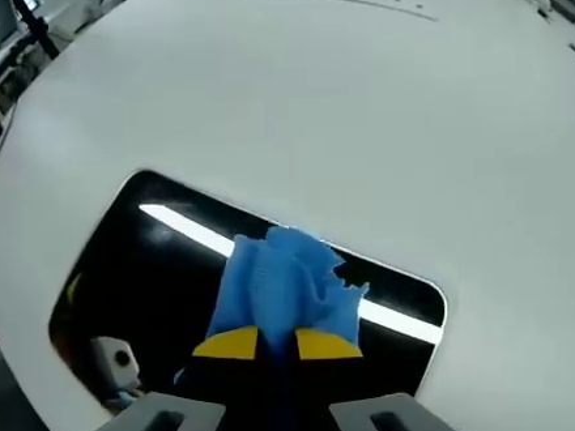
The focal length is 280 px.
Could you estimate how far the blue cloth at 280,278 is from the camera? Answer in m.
0.111 m.
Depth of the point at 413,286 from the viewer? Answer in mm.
133 mm.
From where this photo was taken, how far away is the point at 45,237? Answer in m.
0.180 m.
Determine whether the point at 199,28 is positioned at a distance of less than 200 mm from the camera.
No.
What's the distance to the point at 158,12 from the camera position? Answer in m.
0.364 m.
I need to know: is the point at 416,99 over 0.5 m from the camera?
No.
